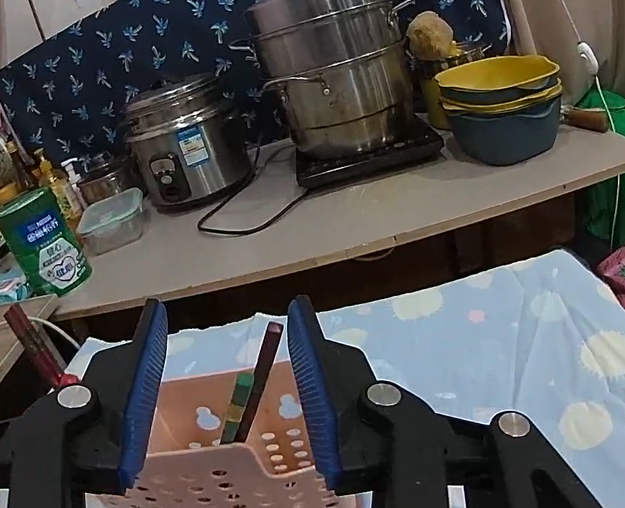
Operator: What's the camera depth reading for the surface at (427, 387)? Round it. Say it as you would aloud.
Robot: forty centimetres
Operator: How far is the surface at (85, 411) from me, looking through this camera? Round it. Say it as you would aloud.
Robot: seven centimetres
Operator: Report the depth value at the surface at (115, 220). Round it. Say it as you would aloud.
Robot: eighty-one centimetres
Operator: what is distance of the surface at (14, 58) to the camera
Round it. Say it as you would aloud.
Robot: one hundred five centimetres
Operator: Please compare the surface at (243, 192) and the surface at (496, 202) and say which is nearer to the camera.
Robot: the surface at (496, 202)
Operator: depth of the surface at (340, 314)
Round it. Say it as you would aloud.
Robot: fifty-three centimetres
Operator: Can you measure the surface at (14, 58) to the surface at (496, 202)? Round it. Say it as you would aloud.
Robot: one hundred thirty-seven centimetres
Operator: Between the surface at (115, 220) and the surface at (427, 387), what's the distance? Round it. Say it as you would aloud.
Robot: sixty-eight centimetres
